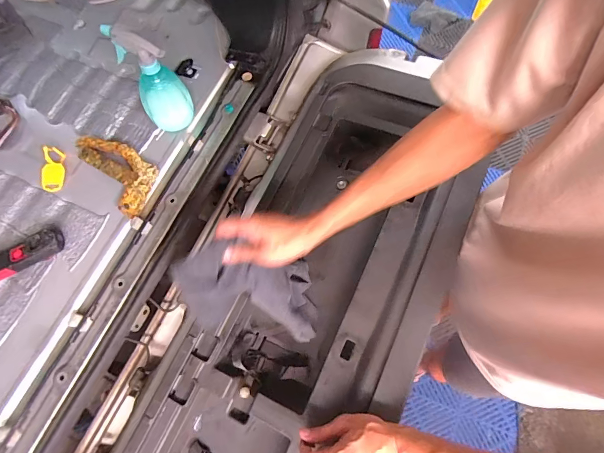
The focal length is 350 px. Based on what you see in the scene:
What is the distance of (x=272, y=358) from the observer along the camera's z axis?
578 millimetres

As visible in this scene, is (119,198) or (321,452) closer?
(321,452)

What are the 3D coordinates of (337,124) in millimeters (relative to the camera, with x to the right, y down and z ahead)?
(67, -193, 666)

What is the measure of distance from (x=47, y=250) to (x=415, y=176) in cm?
59.4

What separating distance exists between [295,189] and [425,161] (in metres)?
0.264

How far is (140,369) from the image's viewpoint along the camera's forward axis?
1.902 feet

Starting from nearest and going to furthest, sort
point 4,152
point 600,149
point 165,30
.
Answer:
point 600,149, point 4,152, point 165,30

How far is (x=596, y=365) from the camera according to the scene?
31.9 cm

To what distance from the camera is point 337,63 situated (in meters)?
0.705

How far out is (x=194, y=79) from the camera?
0.723 m

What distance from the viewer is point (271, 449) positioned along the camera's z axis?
523 millimetres

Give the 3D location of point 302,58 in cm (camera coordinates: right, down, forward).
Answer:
(0.1, -36.2, 75.9)

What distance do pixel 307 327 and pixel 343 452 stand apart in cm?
17.1

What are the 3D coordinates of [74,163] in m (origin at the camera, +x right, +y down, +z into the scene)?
(-0.435, -0.120, 0.666)

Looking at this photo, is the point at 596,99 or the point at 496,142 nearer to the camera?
the point at 596,99

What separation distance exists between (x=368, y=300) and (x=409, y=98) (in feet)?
1.268

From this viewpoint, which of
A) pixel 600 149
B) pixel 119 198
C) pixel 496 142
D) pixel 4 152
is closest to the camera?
pixel 600 149

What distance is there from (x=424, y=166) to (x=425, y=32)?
1625 millimetres

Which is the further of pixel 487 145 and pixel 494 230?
pixel 494 230

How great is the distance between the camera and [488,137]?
1.359ft

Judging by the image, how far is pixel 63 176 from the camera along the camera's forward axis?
2.157 feet

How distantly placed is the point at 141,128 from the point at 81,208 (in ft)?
0.621

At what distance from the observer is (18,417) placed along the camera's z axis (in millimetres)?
526
